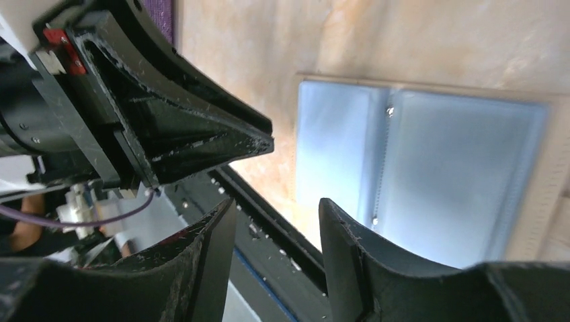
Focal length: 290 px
The spot at pixel (462, 18) has a depth from the camera of 13.3 cm.
Checking the spot at pixel (547, 119) against the spot at pixel (396, 98), the farther from the camera turns out to be the spot at pixel (396, 98).
Relative to the camera, the spot at pixel (140, 160) sits at a depth of 16.6 cm.
Between the spot at pixel (173, 14) and the spot at pixel (522, 223), the one that lies farther from the camera is the spot at pixel (173, 14).
Going straight from the spot at pixel (482, 259) to the spot at pixel (173, 14) covers 35.7 cm.
The camera is separated from the spot at pixel (482, 259) by 15.0 cm.
